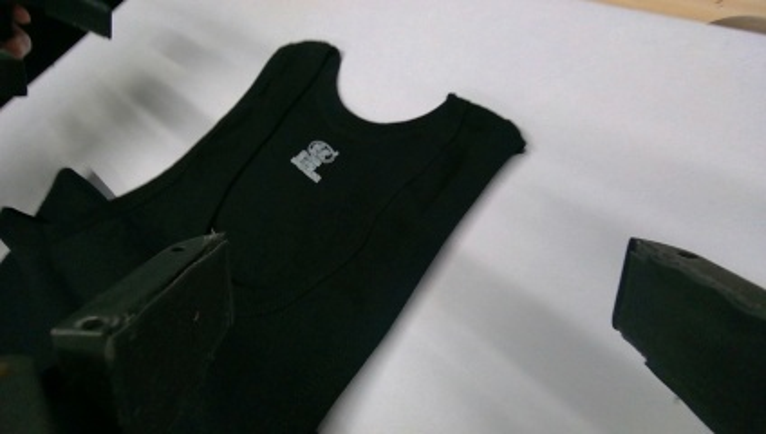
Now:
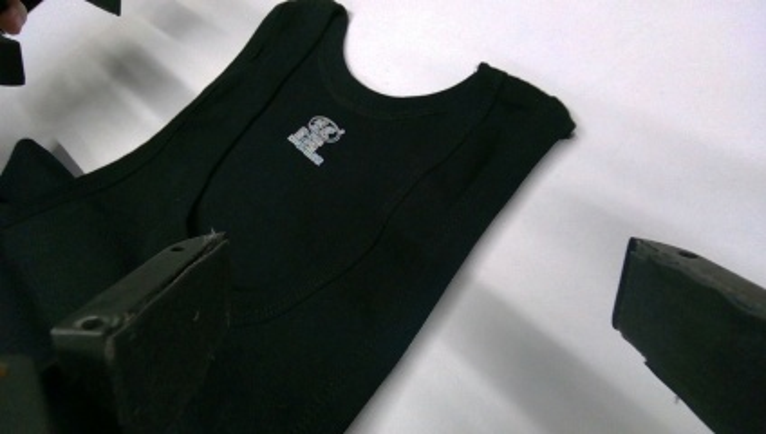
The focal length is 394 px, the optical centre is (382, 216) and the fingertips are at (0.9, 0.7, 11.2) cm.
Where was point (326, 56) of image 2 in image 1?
[322, 91]
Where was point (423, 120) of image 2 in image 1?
[403, 142]
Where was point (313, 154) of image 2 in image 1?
[312, 173]
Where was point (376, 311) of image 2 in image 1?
[365, 299]
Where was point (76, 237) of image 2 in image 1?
[113, 251]
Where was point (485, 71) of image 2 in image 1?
[452, 100]
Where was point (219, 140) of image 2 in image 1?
[232, 163]
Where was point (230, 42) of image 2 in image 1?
[239, 73]
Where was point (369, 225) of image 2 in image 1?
[358, 230]
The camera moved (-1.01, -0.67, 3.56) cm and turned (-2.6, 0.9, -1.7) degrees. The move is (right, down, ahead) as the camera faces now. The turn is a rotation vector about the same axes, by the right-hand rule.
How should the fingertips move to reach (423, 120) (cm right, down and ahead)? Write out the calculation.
In image 1: (403, 142)
Lens distortion: small
Without the rotation = (403, 142) rotated by (2.6, -0.9, 1.7) degrees = (399, 124)
Shift in x = 399 - 423 = -24 px
Pixels from centre = 399 - 382 = 17 px
Depth = (focal length * move right - pixels from centre * move ahead) / shift = (394 * (-1.01) - 17 * 3.56) / (-24) = (-397.94 - 60.52) / (-24) = -458.46 / (-24) = 19.1 cm
Right of the camera = (x - centre x) * depth / focal length = (423 - 382) * 19.1 / 394 = 2.0 cm
Down from the camera = (y - centre y) * depth / focal length = (120 - 216) * 19.1 / 394 = -4.7 cm
From the fingertips = (right, down, depth) - fingertips = (2.0, -4.7, 19.1) - (0.9, 0.7, 11.2) = (1.1, -5.4, 7.9) cm
If I closed now, would that point be between the fingertips? no
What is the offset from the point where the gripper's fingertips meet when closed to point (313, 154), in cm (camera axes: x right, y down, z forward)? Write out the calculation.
In image 1: (312, 173)
Lens distortion: small
Without the rotation = (312, 173) rotated by (2.6, -0.9, 1.7) degrees = (307, 152)
Shift in x = 307 - 313 = -6 px, too small to triangulate
Depth by eye: about 20.2 cm
Right of the camera = (x - centre x) * depth / focal length = (313 - 382) * 20.2 / 394 = -3.5 cm
Down from the camera = (y - centre y) * depth / focal length = (154 - 216) * 20.2 / 394 = -3.2 cm
From the fingertips = (right, down, depth) - fingertips = (-3.5, -3.2, 20.2) - (0.9, 0.7, 11.2) = (-4.4, -3.9, 9.0) cm
If I closed now, would that point be between the fingertips? no
